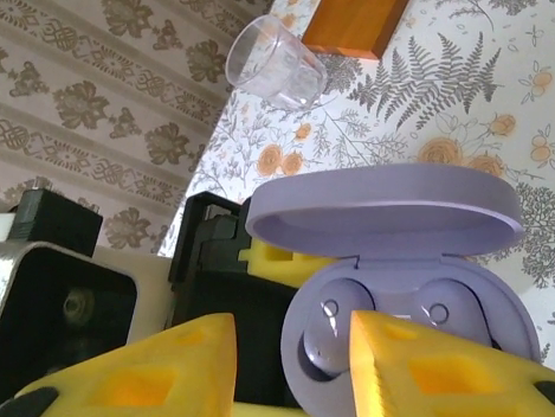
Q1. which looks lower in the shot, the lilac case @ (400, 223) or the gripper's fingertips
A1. The gripper's fingertips.

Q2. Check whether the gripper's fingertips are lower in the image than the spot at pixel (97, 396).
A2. No.

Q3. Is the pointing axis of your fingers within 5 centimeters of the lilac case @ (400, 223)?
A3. Yes.

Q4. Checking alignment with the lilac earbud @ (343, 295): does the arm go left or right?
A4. Right.

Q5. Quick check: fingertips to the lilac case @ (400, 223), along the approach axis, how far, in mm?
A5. 22 millimeters.

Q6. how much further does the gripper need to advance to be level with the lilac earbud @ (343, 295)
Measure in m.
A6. 0.019 meters.

